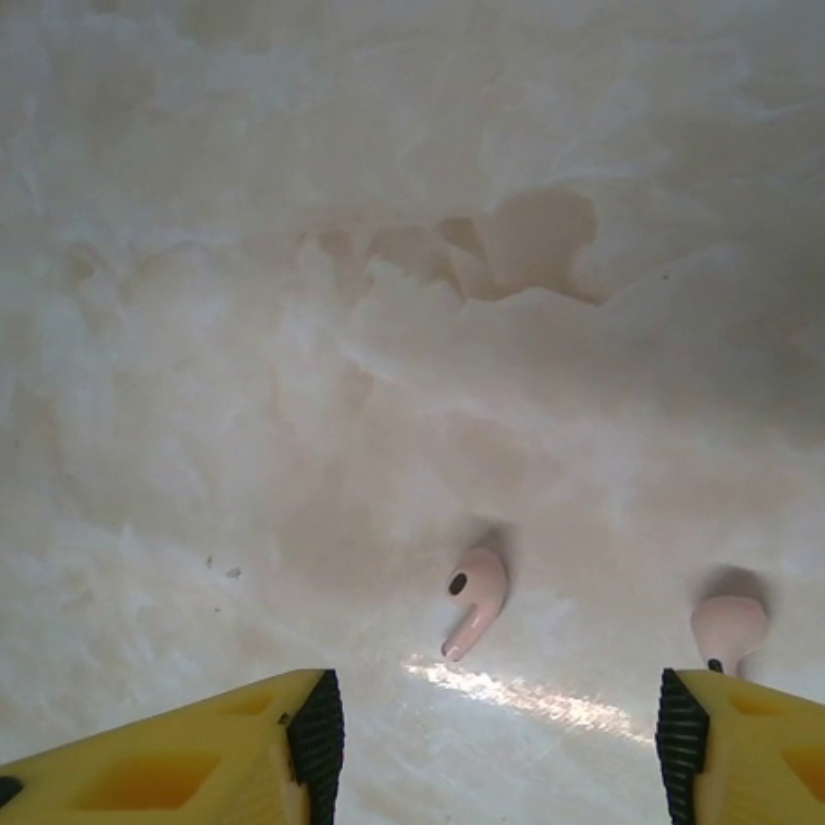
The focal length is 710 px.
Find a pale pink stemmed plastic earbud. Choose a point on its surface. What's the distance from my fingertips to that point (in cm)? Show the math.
Where the fingertips would meet: at (501, 704), depth ≈ 9.3 cm
Pale pink stemmed plastic earbud: at (730, 626), depth ≈ 15.4 cm
Forward = object depth − fingertip depth = 15.4 − 9.3 = 6.1 cm
Right of the fingertips ≈ 5.1 cm
Down from the fingertips ≈ 0.6 cm
Distance = √(forward² + right² + down²) = √(6.1² + 5.1² + 0.6²) = 8.0 cm
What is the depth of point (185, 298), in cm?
21.0
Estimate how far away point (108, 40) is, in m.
0.212
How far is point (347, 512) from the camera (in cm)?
19.6
